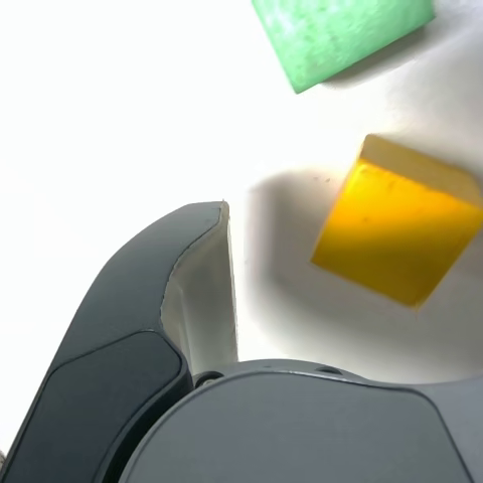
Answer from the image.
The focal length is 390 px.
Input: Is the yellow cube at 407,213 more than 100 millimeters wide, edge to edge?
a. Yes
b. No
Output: b. No
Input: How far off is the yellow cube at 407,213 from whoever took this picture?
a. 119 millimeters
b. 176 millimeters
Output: a. 119 millimeters
